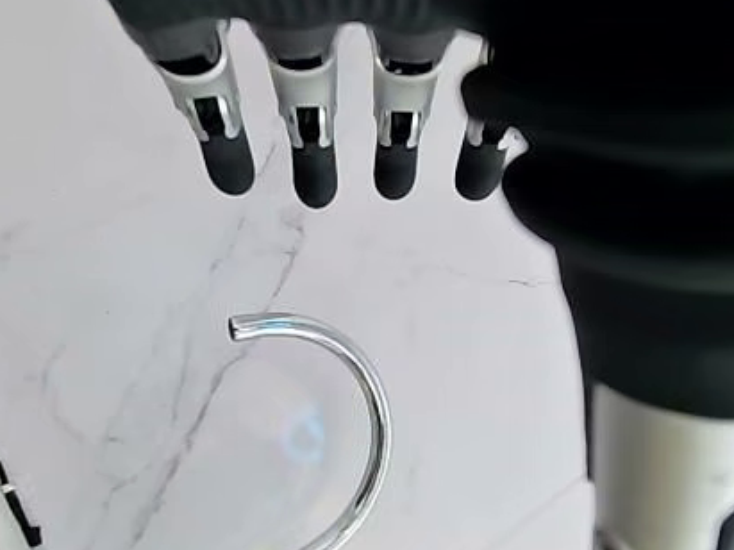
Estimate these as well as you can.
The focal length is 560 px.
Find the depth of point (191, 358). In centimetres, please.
52.9cm
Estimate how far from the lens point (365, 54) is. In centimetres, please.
64.0cm
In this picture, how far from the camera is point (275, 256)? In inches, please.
22.5in
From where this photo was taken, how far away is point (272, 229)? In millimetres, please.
575mm
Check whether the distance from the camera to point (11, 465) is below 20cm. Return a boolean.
false
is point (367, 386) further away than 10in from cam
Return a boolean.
true
